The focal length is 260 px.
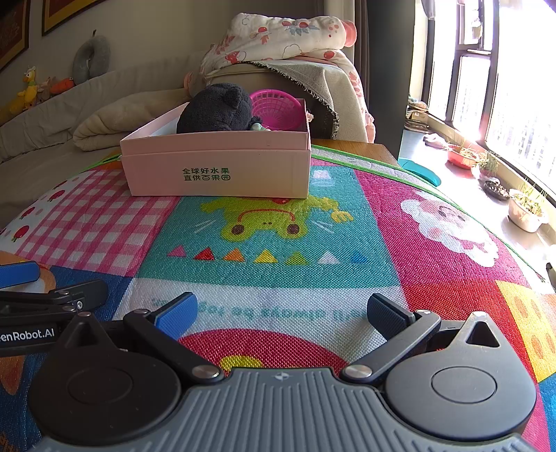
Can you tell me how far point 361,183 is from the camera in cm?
28.4

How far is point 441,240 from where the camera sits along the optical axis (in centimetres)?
20.1

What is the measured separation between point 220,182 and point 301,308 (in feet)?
0.50

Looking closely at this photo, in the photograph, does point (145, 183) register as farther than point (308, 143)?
Yes

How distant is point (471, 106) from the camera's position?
1.99 meters

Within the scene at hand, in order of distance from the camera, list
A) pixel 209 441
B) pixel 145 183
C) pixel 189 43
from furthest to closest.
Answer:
pixel 189 43 → pixel 145 183 → pixel 209 441

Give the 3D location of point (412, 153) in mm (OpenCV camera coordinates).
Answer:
(1157, -721, 2014)

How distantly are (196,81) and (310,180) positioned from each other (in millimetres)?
415

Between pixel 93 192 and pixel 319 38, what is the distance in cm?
47.3

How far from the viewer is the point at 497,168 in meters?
1.58

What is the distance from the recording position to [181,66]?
0.85 meters

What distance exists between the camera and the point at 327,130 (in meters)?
0.41

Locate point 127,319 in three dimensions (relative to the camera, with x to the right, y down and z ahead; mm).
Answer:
(-53, 29, 74)

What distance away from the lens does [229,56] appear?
1.372 ft

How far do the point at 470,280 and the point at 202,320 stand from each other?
197mm

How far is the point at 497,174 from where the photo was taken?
1587mm

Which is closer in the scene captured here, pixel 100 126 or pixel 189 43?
pixel 100 126

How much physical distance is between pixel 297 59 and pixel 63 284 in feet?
1.72

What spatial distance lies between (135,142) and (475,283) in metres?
0.33

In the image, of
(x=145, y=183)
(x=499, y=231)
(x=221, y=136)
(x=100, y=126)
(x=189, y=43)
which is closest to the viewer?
(x=221, y=136)

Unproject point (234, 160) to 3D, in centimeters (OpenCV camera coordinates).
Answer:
(-4.4, -6.8, 23.0)

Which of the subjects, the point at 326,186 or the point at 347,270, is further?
the point at 326,186

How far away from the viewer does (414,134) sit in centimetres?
252.8
